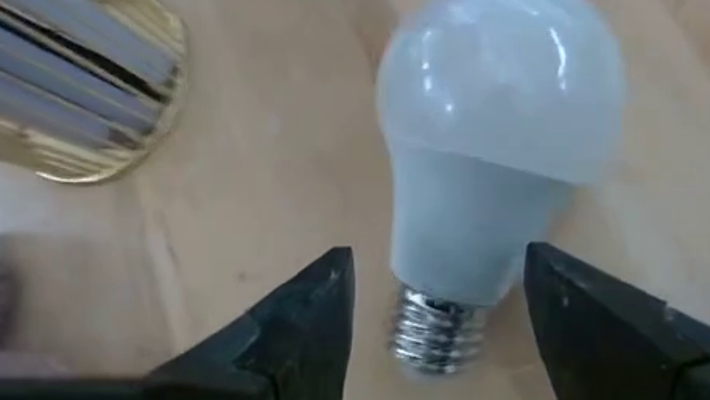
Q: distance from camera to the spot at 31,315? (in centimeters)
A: It's 18.5 centimeters away.
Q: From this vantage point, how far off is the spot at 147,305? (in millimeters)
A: Roughly 172 millimeters from the viewpoint.
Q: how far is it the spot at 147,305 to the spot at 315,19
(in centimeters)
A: ~11.1 centimeters
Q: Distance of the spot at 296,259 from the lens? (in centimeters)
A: I'd say 15.9 centimeters.
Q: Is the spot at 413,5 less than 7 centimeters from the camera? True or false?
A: false
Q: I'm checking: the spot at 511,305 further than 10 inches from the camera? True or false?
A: false
